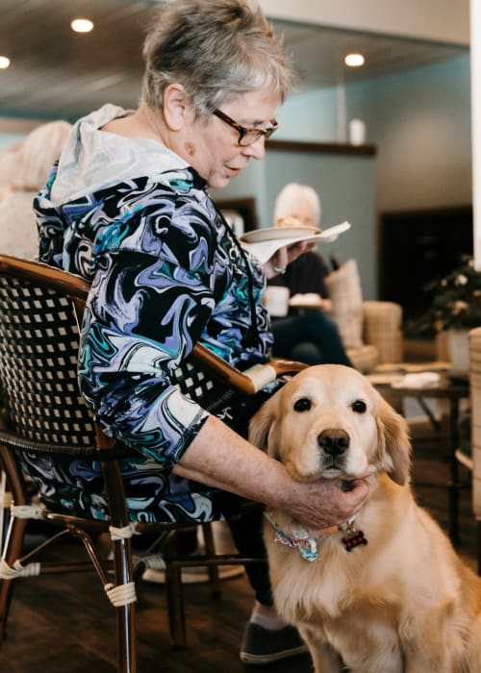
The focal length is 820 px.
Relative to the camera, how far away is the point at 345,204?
7637 millimetres

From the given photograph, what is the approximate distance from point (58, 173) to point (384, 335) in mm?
4350

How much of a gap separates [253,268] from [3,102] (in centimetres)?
843

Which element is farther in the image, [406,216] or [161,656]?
[406,216]

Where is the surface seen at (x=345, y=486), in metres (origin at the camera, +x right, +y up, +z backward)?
(0.17, -0.25, -1.37)

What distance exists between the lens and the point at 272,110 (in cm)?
145

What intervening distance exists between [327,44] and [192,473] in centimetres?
568

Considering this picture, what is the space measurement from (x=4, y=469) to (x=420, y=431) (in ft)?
11.7

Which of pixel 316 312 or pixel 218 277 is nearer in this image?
pixel 218 277

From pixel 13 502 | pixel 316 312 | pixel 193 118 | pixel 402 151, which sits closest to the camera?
pixel 193 118

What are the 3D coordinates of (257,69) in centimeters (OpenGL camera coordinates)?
(3, 45, -138)

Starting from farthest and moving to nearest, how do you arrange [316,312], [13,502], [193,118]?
[316,312]
[13,502]
[193,118]

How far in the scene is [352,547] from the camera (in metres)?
1.39

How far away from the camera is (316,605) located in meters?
1.39

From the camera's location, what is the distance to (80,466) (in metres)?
1.48

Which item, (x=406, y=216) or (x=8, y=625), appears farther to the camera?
(x=406, y=216)

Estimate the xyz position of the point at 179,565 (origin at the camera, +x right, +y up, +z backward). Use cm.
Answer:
(-13, -49, -175)

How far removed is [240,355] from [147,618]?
1129mm

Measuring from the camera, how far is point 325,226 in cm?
743

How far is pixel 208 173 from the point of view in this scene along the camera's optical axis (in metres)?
1.47

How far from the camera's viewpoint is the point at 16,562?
1658mm

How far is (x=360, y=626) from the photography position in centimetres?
140

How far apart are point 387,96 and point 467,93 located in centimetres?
114
